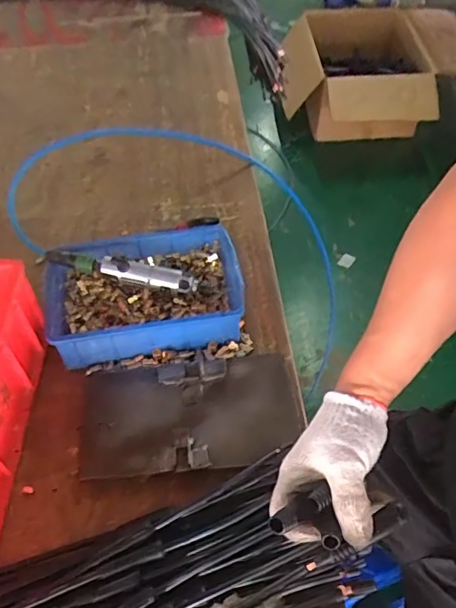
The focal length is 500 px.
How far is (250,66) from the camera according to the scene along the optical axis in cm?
209.3

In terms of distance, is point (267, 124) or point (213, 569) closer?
point (213, 569)

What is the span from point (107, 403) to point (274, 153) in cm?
212.9

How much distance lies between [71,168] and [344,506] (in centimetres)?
93.5

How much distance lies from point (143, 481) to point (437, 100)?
2.325 metres

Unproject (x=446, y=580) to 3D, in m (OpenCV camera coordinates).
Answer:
(0.235, 0.296, 0.500)

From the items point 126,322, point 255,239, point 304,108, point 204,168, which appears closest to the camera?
point 126,322

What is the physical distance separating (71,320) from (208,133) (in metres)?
0.628

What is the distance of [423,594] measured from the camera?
0.529 meters

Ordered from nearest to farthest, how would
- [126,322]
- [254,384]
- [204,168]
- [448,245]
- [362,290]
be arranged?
[448,245], [254,384], [126,322], [204,168], [362,290]

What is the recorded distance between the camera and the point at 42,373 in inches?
29.62

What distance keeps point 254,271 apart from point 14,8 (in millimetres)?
1543

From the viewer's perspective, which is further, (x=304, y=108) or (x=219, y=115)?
(x=304, y=108)

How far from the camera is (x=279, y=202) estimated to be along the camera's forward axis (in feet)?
6.798

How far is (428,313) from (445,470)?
21.1 centimetres

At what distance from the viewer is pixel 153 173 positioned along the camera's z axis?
3.621 ft

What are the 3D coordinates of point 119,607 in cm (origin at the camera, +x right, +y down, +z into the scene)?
(-11.3, 31.4, 47.3)

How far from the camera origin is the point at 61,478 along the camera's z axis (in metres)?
0.641

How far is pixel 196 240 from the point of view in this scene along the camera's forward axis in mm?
853

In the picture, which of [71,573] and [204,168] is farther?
[204,168]

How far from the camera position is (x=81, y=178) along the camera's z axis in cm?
109.5

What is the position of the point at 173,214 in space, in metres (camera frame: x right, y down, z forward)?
(-0.109, -0.172, 1.014)

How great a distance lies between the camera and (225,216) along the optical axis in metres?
0.997
